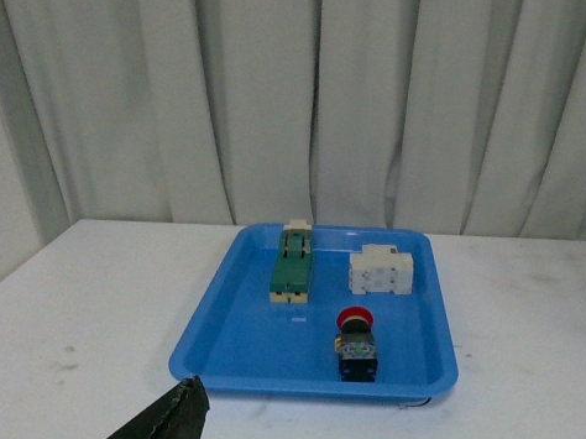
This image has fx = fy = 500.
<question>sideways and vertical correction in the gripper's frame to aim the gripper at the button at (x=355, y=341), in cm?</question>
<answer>You'd move 0.6 cm to the left and 21.9 cm down.</answer>
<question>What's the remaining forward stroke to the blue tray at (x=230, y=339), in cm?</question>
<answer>Looks like 34.4 cm.</answer>
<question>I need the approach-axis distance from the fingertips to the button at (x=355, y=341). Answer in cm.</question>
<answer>Around 30.2 cm forward.</answer>
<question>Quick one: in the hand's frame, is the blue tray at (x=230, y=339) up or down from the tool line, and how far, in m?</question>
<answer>Move 0.247 m down.</answer>
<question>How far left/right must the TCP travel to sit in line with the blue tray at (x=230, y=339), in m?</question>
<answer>Roughly 0.138 m to the left.</answer>
